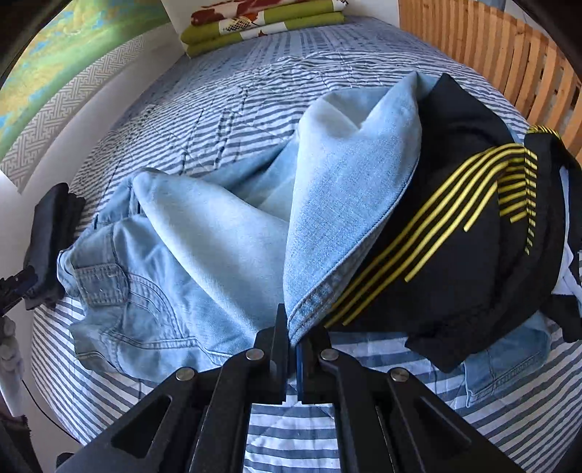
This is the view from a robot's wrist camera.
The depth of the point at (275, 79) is 14.9 in.
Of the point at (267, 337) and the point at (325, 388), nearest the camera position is the point at (325, 388).
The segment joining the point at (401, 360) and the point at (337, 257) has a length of 5.2 in.
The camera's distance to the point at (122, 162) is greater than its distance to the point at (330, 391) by 13.3 in.
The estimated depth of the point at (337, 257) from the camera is 3.8 in.
